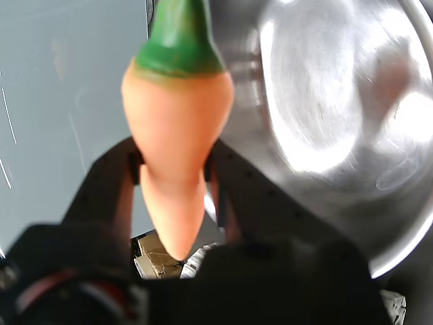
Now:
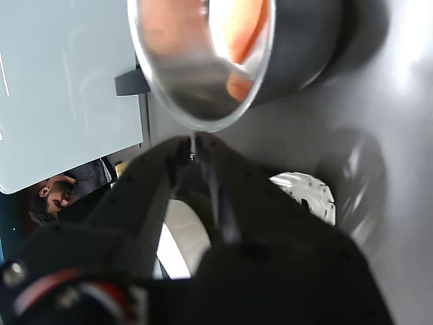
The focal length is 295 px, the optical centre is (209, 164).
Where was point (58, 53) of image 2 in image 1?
[66, 129]
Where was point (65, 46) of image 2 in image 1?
[74, 120]
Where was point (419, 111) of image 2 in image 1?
out of view
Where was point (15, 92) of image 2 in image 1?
[19, 173]
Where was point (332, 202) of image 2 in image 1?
[404, 308]
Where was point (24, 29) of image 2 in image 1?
[23, 98]
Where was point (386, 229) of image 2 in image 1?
out of view
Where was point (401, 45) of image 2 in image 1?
out of view
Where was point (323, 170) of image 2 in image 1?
[398, 279]
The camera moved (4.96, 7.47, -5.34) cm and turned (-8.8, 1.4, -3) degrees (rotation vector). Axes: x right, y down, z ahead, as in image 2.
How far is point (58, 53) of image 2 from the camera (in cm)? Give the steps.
In image 1: (66, 129)
Lens distortion: too large to triangulate
Depth ≈ 44.1 cm
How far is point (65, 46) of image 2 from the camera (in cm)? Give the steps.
In image 1: (74, 120)
Lens distortion: too large to triangulate
Depth ≈ 44.3 cm
